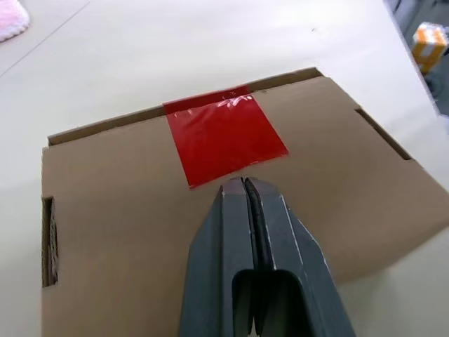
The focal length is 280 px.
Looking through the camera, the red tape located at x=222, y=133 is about 13.1 centimetres away.
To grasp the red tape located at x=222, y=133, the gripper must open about 4.7 centimetres.
